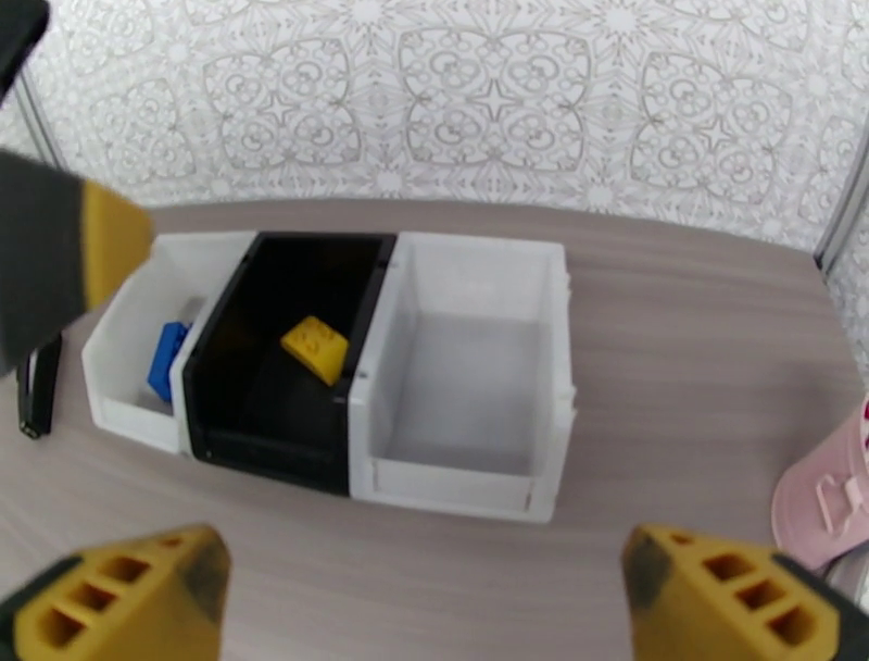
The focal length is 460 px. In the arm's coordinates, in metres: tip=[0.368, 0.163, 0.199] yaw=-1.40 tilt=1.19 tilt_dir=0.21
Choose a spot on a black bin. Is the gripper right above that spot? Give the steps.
Black bin: pixel (264, 416)
Spot straight below the gripper: (466, 618)
Offset right in the picture ≈ -0.147 m
Offset up in the picture ≈ 0.145 m
Picture right, in the arm's axes = (cos(yaw), sin(yaw)) = (cos(-1.40), sin(-1.40)) = (0.170, -0.985)
Picture up, in the arm's axes = (-sin(yaw), cos(yaw)) = (0.985, 0.170)
Move = offset right × picture right + offset up × picture up = -0.147 × (0.170, -0.985) + 0.145 × (0.985, 0.170) = (0.118, 0.169) m
Goal = tip + move = (0.368, 0.163) + (0.118, 0.169) = (0.486, 0.332) m
Length of the move = √(0.118² + 0.169²) = 0.206 m
Lined up (within 0.02 m)? 0.206 ≥ 0.02, so no
